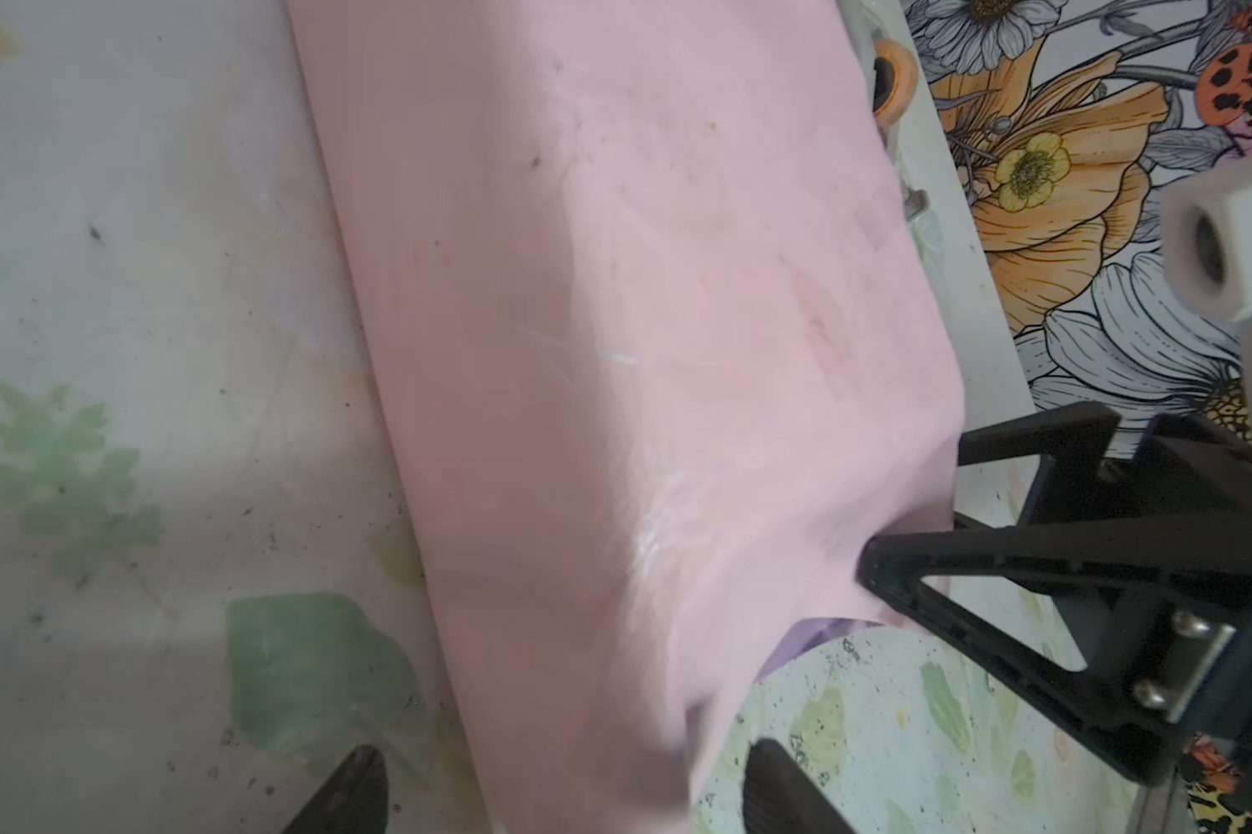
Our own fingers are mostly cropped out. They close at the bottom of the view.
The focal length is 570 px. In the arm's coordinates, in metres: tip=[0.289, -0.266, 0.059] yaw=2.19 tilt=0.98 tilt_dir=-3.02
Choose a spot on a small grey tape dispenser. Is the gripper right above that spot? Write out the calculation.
Small grey tape dispenser: at (885, 78)
Going straight down, the gripper lands at: (564, 783)
Error right in the picture ≈ 0.197 m
Error up in the picture ≈ 0.287 m
Picture right, in the arm's axes = (cos(yaw), sin(yaw)) = (cos(2.19), sin(2.19)) = (-0.580, 0.814)
Picture up, in the arm's axes = (-sin(yaw), cos(yaw)) = (-0.814, -0.580)
Move = error right × picture right + error up × picture up = 0.197 × (-0.580, 0.814) + 0.287 × (-0.814, -0.580) = (-0.348, -0.006) m
New position = tip + move = (0.289, -0.266) + (-0.348, -0.006) = (-0.059, -0.272) m
Distance to move = √((-0.348)² + (-0.006)²) = 0.348 m
Lined up (within 0.02 m)? 0.348 ≥ 0.02, so no
